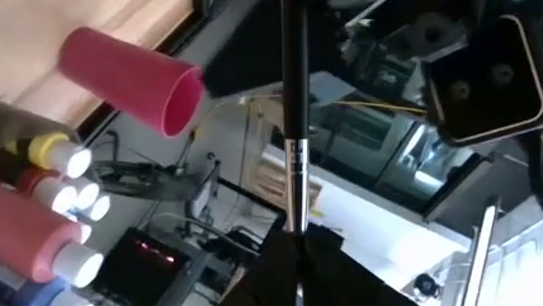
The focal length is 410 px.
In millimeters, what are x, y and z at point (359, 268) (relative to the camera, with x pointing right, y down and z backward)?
(17, 23, -80)

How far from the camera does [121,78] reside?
394 millimetres

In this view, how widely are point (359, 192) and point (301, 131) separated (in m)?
4.145

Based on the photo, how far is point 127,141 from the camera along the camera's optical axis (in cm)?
239.2

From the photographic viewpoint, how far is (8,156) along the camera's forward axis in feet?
1.093

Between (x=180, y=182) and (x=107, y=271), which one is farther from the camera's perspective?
(x=107, y=271)

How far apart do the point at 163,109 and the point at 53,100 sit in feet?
0.454

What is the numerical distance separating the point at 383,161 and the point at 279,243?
3.983m

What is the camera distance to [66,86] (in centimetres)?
44.2

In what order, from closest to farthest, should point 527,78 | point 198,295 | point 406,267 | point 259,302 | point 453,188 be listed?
point 259,302, point 527,78, point 198,295, point 453,188, point 406,267

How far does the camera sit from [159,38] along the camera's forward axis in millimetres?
576

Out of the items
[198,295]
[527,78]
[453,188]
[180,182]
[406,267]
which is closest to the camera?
[527,78]

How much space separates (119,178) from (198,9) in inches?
54.95

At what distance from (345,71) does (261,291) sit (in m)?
0.129

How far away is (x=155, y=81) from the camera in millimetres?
386

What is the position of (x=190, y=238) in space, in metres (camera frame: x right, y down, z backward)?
(-0.713, 0.756, -3.590)

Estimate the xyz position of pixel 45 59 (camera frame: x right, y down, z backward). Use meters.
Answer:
(-0.220, -0.091, -0.398)

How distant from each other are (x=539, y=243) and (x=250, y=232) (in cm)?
261.6

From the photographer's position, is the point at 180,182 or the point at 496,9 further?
the point at 180,182

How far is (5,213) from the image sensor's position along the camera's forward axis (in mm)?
287

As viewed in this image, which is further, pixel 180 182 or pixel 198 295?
pixel 198 295

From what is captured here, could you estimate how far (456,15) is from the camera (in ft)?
0.550

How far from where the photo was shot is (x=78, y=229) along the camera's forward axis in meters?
0.308
